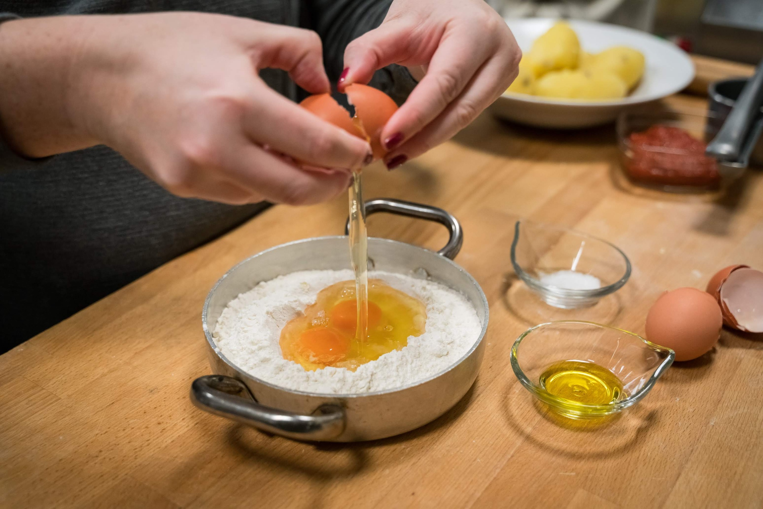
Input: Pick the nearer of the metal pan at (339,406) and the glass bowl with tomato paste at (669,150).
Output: the metal pan
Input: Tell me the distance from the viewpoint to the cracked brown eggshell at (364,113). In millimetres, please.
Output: 533 mm
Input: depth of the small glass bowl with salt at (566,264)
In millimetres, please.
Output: 702 mm
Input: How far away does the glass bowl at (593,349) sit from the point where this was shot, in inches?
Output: 24 in
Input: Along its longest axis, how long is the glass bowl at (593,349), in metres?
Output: 0.10 m
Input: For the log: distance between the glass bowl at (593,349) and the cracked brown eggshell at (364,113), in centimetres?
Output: 22 cm
